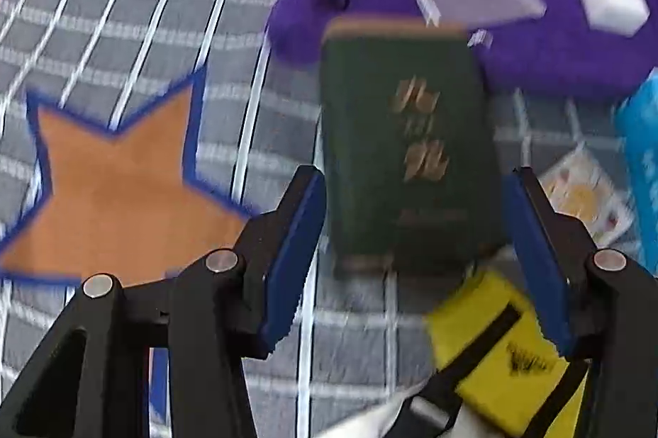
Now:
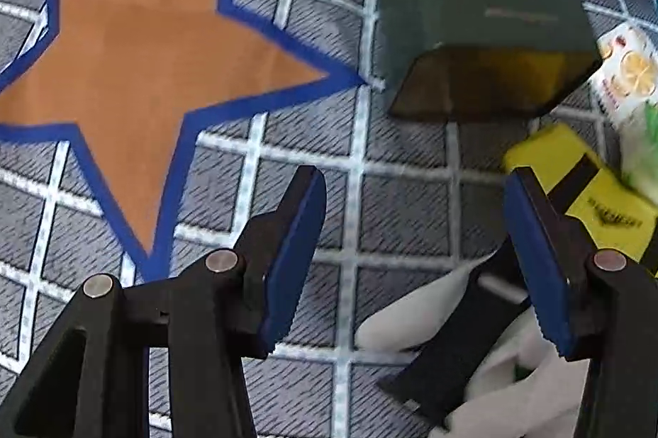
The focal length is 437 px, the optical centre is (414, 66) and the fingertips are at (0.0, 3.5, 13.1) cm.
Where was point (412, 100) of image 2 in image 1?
[353, 260]
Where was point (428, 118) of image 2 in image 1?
[369, 273]
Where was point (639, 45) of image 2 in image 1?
[585, 174]
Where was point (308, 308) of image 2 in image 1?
[273, 425]
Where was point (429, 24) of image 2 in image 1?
[348, 229]
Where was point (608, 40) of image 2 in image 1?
[550, 176]
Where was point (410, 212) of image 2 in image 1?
[353, 352]
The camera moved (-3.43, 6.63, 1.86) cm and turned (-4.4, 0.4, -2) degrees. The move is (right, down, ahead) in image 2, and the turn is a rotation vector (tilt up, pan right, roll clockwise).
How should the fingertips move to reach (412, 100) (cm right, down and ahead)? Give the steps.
Same point in image 1: (353, 260)
Lens distortion: too large to triangulate
Estimated depth ~ 17.4 cm
Right of the camera = (x - centre x) * depth / focal length = (412 - 414) * 17.4 / 437 = -0.1 cm
Down from the camera = (y - centre y) * depth / focal length = (100 - 66) * 17.4 / 437 = 1.4 cm
From the fingertips = (right, down, depth) - fingertips = (-0.1, 1.4, 17.4) - (0.0, 3.5, 13.1) = (-0.1, -2.1, 4.3) cm
Is that point where the fingertips would close? no
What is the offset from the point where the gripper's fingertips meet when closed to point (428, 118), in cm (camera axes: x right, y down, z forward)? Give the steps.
Same point in image 1: (369, 273)
Lens distortion: too large to triangulate
Estimated depth ~ 19.2 cm
Right of the camera = (x - centre x) * depth / focal length = (428 - 414) * 19.2 / 437 = 0.6 cm
Down from the camera = (y - centre y) * depth / focal length = (118 - 66) * 19.2 / 437 = 2.3 cm
From the fingertips = (right, down, depth) - fingertips = (0.6, 2.3, 19.2) - (0.0, 3.5, 13.1) = (0.6, -1.2, 6.1) cm
Is that point where the fingertips would close? no
